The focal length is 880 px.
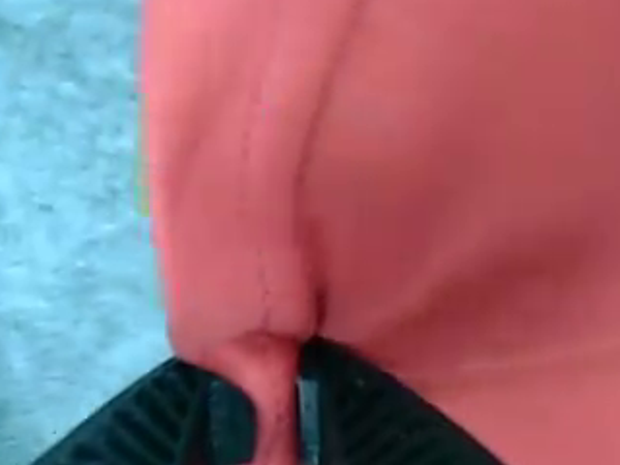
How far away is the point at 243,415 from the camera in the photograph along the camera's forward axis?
11.7cm

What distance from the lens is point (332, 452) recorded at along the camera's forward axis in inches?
4.09

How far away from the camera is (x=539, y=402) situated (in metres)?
0.14

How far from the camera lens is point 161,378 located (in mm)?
115

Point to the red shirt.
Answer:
(588, 177)

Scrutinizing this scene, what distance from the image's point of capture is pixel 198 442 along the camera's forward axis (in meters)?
0.11

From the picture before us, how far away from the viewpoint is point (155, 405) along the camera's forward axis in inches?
4.31

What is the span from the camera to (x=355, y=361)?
11.8 centimetres

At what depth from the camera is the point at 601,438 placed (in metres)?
0.14
